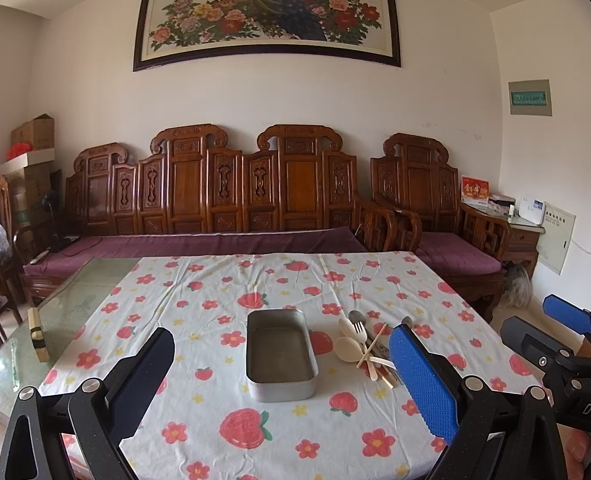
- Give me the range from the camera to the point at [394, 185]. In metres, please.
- ~1.622 m
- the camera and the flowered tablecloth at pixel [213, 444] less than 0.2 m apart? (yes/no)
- no
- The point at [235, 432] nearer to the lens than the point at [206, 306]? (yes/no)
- yes
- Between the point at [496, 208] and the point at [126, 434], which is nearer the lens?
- the point at [126, 434]
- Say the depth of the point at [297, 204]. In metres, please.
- ~1.587 m
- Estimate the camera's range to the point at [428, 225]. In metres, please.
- ~1.650 m
